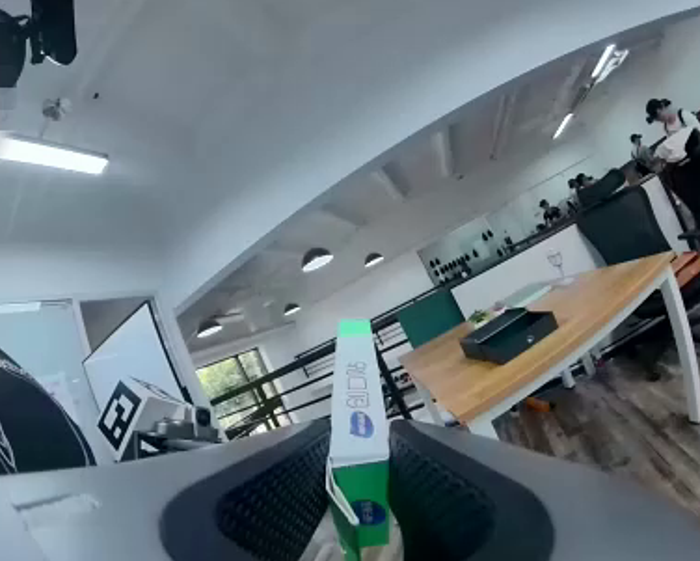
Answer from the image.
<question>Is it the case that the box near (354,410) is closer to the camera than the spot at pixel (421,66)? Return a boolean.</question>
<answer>true</answer>
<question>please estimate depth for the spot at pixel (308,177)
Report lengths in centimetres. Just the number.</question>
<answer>233.9</answer>
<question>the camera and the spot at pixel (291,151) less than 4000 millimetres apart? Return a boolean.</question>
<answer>true</answer>
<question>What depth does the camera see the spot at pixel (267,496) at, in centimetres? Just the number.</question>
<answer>6.7</answer>
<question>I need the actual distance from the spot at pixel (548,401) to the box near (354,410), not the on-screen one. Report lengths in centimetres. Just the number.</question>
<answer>204.5</answer>
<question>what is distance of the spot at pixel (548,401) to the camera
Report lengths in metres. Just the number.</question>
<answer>1.509</answer>
